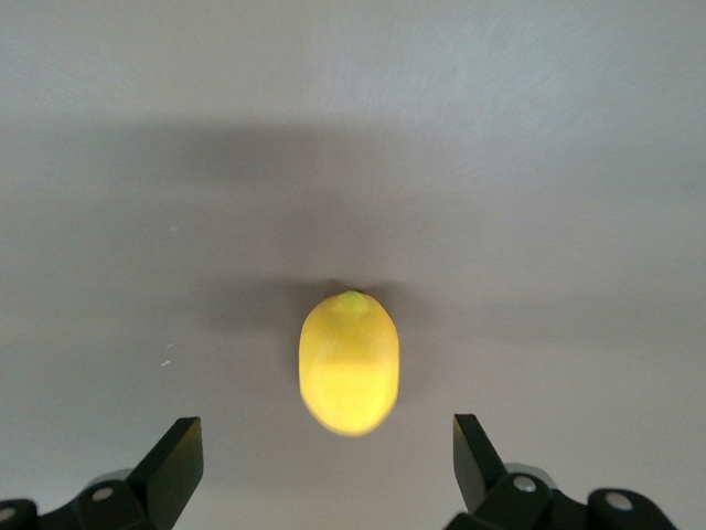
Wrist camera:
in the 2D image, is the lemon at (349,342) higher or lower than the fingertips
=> higher
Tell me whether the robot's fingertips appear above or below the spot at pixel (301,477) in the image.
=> above
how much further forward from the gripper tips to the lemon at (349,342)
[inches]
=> 2.5 inches
